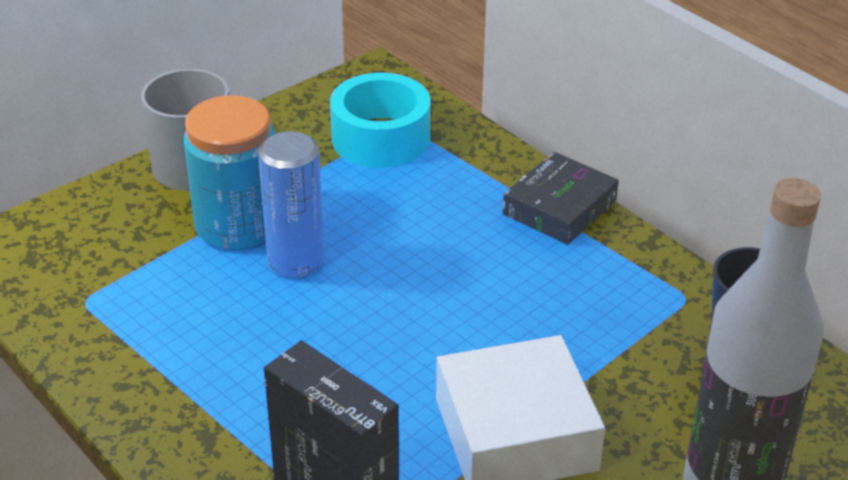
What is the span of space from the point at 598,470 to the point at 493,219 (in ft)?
1.074

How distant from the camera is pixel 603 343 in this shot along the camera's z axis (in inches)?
48.48

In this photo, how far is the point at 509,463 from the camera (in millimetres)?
1084

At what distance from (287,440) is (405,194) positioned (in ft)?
1.454

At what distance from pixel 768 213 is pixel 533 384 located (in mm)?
474

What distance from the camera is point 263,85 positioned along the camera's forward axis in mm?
1637

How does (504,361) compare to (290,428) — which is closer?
(290,428)

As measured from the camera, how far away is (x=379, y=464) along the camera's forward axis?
96.1 centimetres

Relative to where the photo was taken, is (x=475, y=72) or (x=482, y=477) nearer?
(x=482, y=477)

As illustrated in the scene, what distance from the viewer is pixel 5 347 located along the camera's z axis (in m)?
1.226

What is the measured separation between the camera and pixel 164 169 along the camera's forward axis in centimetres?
138.7

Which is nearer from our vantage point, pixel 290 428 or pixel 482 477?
pixel 290 428

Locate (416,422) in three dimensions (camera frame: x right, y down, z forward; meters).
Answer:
(-0.006, 0.151, 1.158)

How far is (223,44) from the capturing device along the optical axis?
61.61 inches

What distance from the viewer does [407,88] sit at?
4.780 ft

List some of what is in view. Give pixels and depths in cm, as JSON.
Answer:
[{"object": "bottle", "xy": [761, 353], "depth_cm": 95.4}]

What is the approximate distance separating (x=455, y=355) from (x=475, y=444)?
0.098m

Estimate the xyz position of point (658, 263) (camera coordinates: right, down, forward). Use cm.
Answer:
(22.0, 2.2, 131.5)
